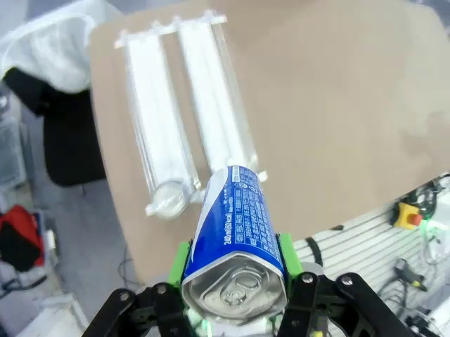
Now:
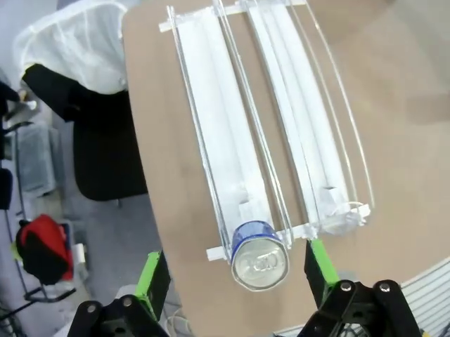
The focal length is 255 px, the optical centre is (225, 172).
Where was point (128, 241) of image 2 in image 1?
[92, 226]
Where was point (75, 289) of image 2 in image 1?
[47, 275]
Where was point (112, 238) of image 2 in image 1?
[78, 224]
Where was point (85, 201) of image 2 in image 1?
[53, 190]
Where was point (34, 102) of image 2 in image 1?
[4, 100]
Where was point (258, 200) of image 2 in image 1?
[180, 169]
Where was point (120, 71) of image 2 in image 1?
[85, 73]
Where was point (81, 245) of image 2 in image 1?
[51, 232]
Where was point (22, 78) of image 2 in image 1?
[3, 80]
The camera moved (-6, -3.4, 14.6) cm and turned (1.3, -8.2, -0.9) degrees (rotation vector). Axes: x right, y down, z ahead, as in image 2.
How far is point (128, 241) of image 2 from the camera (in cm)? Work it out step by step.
In image 1: (92, 226)
Lens distortion: too large to triangulate
Depth ≈ 123.3 cm
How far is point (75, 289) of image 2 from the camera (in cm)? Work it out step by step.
In image 1: (47, 275)
Lens distortion: too large to triangulate
Depth ≈ 119.1 cm
